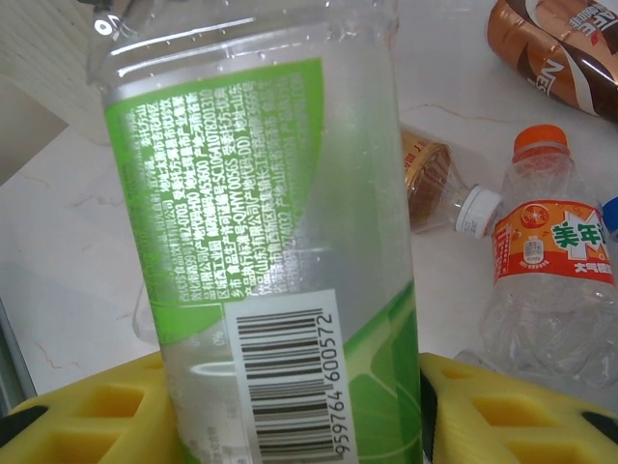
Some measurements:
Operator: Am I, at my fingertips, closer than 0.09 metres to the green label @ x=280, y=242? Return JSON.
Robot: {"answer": true}
